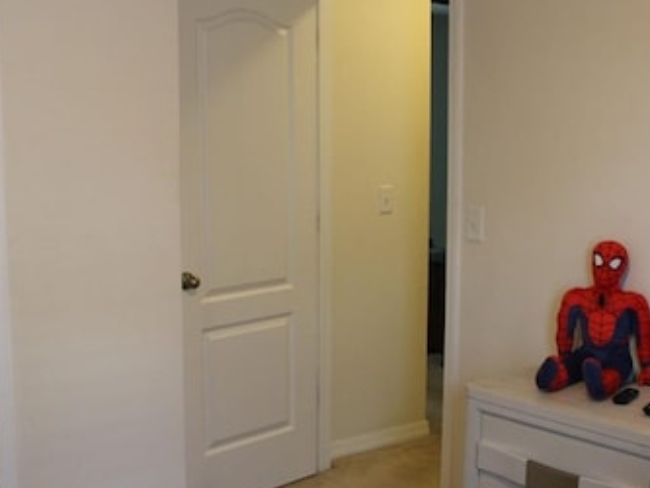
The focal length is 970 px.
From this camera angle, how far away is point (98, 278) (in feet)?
8.90

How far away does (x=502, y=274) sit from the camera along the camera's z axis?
3.20 meters

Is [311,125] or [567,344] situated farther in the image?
[311,125]

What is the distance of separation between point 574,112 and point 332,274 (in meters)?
1.41

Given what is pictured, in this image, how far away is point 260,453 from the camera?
376 centimetres

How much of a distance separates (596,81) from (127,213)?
1.42 metres

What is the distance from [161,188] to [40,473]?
2.85 feet

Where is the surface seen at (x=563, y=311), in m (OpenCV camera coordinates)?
(0.71, 0.20, 2.92)

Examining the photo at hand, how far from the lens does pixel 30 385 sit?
8.57 feet

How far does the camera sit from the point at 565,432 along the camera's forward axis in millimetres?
2550

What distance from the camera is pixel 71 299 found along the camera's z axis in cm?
267

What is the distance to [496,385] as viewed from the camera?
2809 mm

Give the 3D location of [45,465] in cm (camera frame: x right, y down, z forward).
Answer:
(-77, 61, 266)

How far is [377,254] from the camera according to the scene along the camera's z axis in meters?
4.24

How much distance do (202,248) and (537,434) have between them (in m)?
1.43

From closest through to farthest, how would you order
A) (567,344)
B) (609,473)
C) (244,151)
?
(609,473), (567,344), (244,151)

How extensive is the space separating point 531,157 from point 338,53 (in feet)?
3.89

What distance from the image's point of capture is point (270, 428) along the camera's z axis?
12.5 feet

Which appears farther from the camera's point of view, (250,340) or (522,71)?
(250,340)

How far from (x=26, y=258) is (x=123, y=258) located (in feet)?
0.94

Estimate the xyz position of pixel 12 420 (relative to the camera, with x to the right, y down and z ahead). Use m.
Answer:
(-0.84, 0.48, 2.58)

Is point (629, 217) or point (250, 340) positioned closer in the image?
point (629, 217)

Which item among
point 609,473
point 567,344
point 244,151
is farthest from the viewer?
point 244,151
